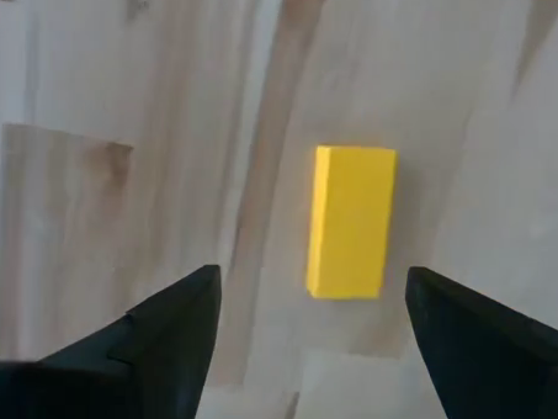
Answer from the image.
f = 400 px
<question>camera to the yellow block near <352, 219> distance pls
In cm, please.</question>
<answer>approximately 15.4 cm</answer>
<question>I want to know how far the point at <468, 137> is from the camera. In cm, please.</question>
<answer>approximately 16.9 cm</answer>
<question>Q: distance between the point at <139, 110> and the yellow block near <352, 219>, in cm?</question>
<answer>approximately 9.0 cm</answer>
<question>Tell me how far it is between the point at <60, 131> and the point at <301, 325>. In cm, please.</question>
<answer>approximately 12.4 cm</answer>
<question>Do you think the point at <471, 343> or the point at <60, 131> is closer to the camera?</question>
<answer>the point at <471, 343></answer>
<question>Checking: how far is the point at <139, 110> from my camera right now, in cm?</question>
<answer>approximately 14.8 cm</answer>
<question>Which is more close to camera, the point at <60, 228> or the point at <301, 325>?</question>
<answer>the point at <60, 228></answer>
